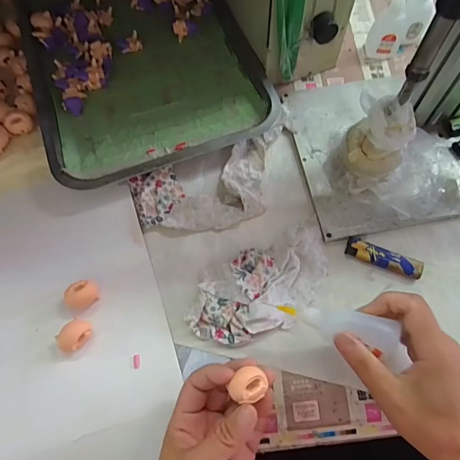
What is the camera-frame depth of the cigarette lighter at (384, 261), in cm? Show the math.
Edge pixels: (346, 244), (422, 273)
True size parallel to the image plane ≈ 8.6 cm
Size in pixels = sqrt((422 - 346)^2 + (273 - 244)^2) = 81 px
Focal length ≈ 370 px
Distance from the camera = focal length * true size / size in pixels = 370 * 8.6 / 81 = 39.3 cm
